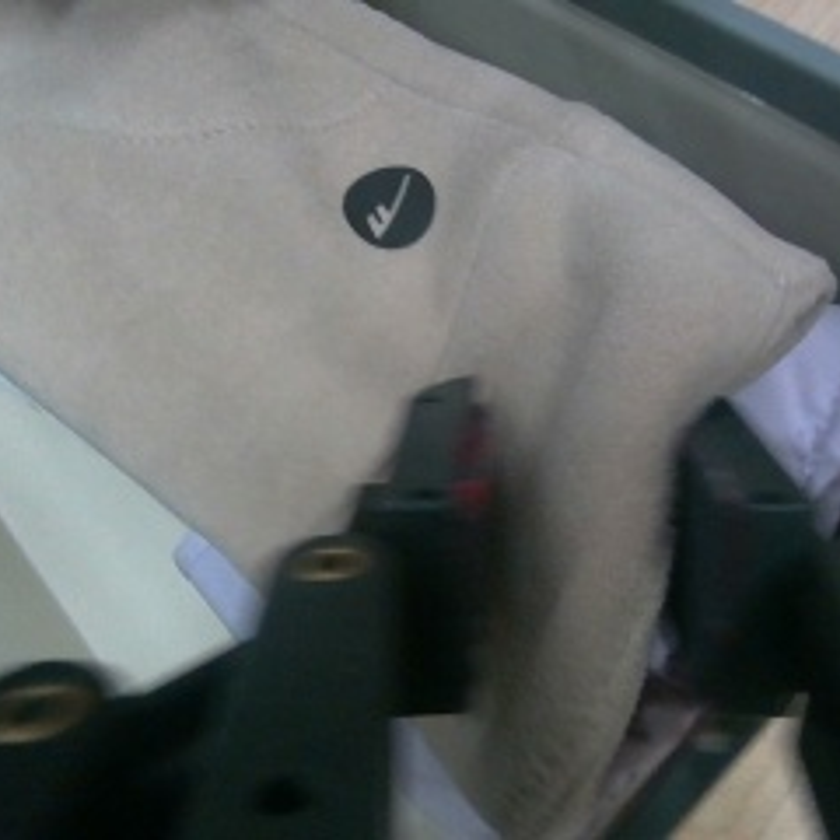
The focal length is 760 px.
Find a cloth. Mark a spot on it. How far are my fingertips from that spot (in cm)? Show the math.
Where the fingertips would meet: at (558, 471), depth ≈ 11.4 cm
Cloth: at (243, 218), depth ≈ 11.9 cm
Ahead = object depth - fingertip depth = 11.9 - 11.4 = 0.5 cm
Right of the fingertips ≈ -4.9 cm
Down from the fingertips ≈ -3.9 cm
Straight-line distance = √(ahead² + right² + down²) = √(0.5² + (-4.9)² + (-3.9)²) = 6.3 cm
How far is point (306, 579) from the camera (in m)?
0.068
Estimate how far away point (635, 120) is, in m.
0.140
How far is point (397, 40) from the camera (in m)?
0.126
